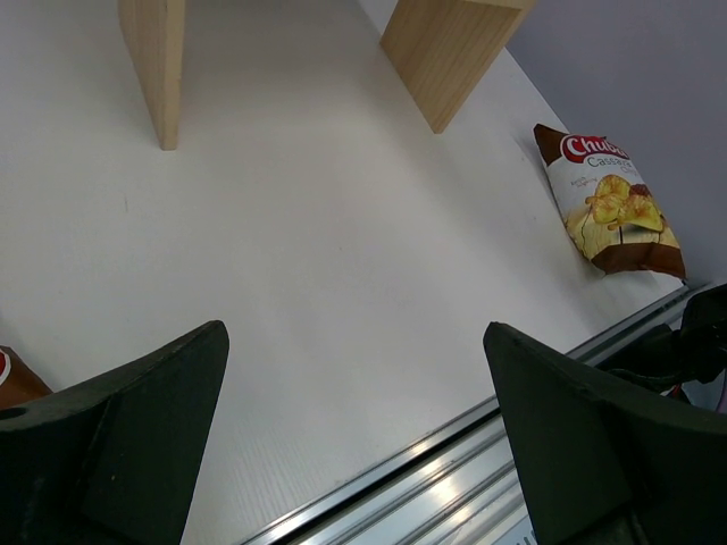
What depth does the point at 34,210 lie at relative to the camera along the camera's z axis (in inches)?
15.25

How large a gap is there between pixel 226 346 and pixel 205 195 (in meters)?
0.354

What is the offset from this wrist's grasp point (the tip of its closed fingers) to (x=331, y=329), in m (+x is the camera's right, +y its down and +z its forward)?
(-0.032, 0.034, 0.295)

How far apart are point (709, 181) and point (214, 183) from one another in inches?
30.84

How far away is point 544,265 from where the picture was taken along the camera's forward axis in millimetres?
618

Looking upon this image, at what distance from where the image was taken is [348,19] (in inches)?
28.35

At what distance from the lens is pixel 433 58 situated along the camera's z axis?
24.86 inches

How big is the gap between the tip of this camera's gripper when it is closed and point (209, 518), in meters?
0.270

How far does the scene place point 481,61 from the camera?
56.8 cm

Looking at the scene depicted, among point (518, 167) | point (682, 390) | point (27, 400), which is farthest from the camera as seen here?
point (518, 167)

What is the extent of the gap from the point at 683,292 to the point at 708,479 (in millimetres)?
826

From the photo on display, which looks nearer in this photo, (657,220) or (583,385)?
(583,385)

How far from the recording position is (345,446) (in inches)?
15.56

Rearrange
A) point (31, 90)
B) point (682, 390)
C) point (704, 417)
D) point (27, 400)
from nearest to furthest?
point (704, 417) < point (27, 400) < point (31, 90) < point (682, 390)

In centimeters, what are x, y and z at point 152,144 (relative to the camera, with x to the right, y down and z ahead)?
(-22.5, -14.0, 46.6)

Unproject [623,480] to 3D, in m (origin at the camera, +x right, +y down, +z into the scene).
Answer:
(0.043, 0.034, 0.074)

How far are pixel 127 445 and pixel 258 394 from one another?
1.029 feet

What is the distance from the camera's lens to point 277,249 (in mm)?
464

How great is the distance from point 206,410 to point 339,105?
0.557 metres

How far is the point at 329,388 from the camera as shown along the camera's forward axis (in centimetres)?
41.5

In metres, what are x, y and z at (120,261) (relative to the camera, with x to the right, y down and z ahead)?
(-0.220, -0.013, 0.396)

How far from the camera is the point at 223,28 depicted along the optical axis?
1.952 ft

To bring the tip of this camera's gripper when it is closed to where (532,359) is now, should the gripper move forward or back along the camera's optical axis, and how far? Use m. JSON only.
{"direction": "back", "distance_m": 0.037}

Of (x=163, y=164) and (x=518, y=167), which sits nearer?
(x=163, y=164)

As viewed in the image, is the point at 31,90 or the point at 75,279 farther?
the point at 31,90

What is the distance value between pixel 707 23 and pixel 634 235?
37.7cm

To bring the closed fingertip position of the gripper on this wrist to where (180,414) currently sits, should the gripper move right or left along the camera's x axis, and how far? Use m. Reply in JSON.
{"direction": "left", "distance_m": 0.044}
